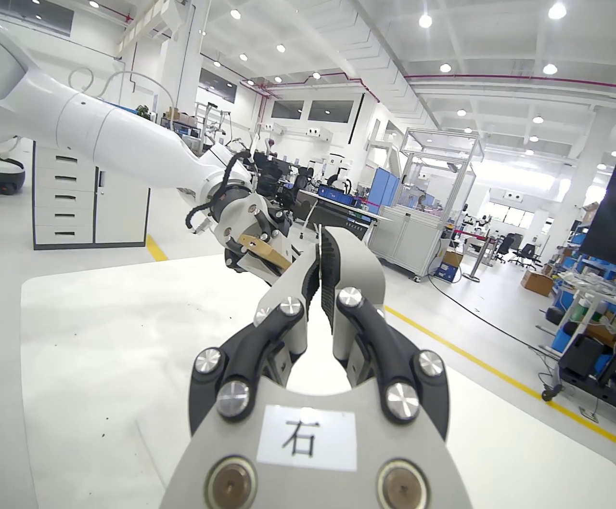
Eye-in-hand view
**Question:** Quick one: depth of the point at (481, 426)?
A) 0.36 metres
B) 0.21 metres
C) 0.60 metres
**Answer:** A

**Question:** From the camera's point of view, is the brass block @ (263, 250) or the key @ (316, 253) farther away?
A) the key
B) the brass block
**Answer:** B

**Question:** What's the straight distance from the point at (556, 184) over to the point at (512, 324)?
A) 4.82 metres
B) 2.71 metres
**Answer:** A

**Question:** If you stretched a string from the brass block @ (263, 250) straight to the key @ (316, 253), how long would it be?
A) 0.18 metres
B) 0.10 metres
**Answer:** B

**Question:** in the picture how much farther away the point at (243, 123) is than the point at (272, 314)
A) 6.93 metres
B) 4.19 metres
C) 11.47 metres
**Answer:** A

